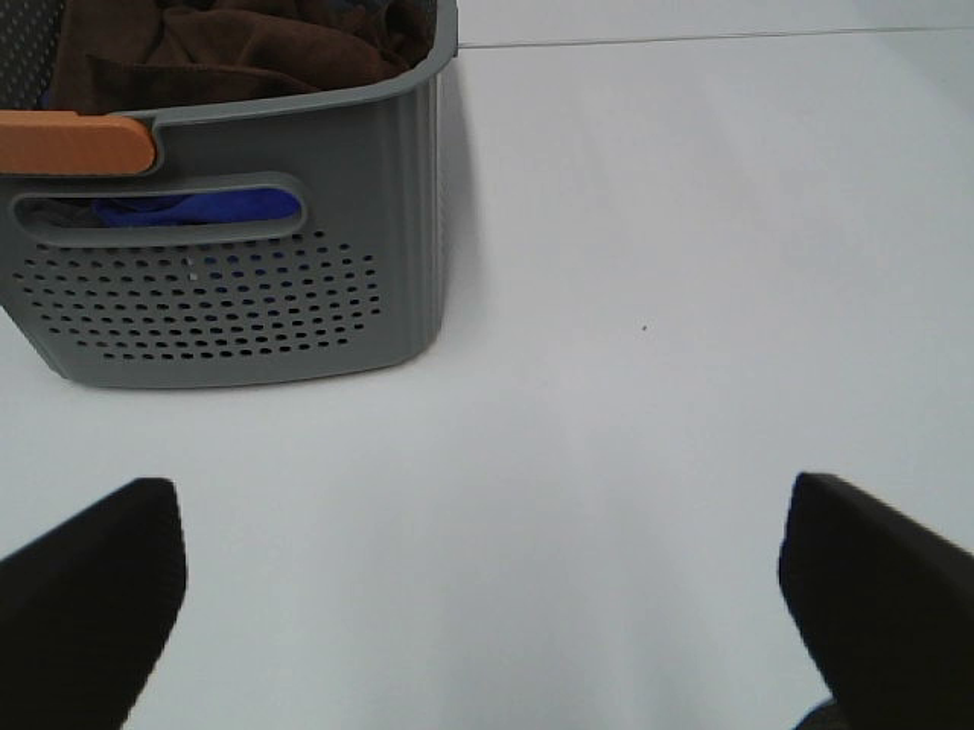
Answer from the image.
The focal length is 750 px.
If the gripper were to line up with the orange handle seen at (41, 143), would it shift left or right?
left
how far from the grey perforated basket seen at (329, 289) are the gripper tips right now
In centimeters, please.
28 cm
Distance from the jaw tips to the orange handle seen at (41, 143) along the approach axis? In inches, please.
8 in
